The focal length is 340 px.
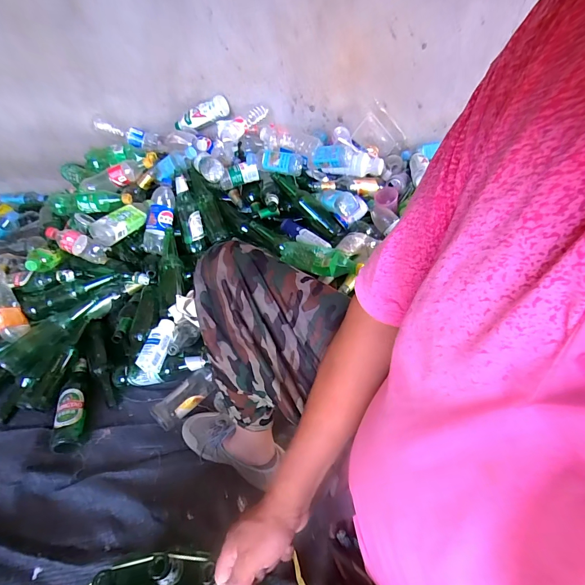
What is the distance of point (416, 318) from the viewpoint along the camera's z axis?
26.1 centimetres

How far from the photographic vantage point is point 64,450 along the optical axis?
787 millimetres

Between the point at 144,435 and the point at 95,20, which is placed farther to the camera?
the point at 95,20

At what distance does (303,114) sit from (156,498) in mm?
1163

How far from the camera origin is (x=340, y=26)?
0.981 meters

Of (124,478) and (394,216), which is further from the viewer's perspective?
(394,216)

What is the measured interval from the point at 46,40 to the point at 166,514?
1.305 metres

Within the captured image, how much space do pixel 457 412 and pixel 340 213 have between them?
0.783 metres

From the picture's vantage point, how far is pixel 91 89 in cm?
108.5

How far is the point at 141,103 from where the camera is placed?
1132 mm

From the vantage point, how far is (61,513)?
70.0 centimetres

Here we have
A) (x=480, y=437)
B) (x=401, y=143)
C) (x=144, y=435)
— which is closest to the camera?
(x=480, y=437)

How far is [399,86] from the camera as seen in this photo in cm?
110.0

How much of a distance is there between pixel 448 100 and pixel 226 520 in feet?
4.471

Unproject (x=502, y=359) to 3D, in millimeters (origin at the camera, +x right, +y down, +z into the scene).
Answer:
(120, 39, 195)

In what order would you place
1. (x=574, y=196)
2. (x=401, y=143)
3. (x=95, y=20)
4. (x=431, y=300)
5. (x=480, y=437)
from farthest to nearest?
(x=401, y=143) > (x=95, y=20) > (x=431, y=300) > (x=480, y=437) > (x=574, y=196)

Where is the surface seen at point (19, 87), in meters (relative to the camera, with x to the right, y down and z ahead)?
(-0.876, -0.658, 1.093)

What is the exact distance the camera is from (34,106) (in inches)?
45.23

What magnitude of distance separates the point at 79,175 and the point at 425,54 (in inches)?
47.28

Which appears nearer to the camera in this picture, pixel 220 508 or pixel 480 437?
pixel 480 437

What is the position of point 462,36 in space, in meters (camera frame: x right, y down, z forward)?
(0.511, -0.770, 1.026)

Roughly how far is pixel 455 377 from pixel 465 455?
0.161 feet

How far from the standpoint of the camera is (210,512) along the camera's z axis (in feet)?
2.333
